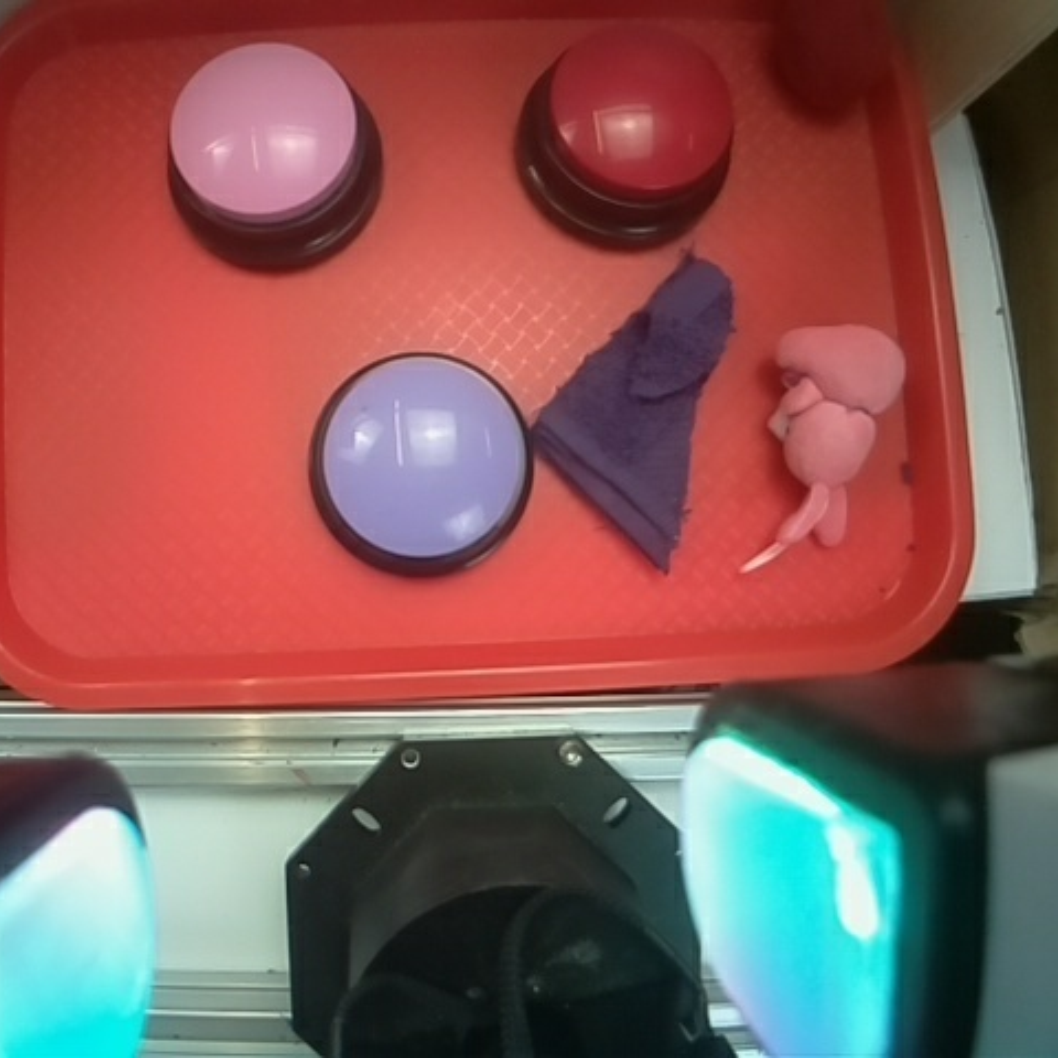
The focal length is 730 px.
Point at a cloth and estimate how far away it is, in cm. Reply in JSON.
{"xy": [649, 408], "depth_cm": 28.9}
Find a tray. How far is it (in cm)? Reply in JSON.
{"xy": [89, 596], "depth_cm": 29.2}
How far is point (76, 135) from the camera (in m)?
0.300
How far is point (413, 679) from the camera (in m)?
0.278
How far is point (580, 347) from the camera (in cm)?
29.8
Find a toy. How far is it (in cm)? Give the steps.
Pixel: (832, 422)
Edge pixels: (813, 534), (847, 325)
Span in the image = √((847 - 813)² + (534 - 325)²) = 212 px
True span ≈ 8.3 cm
Distance from the camera = focal length · true span / span in the image = 730 · 8.3 / 212 = 28.6 cm
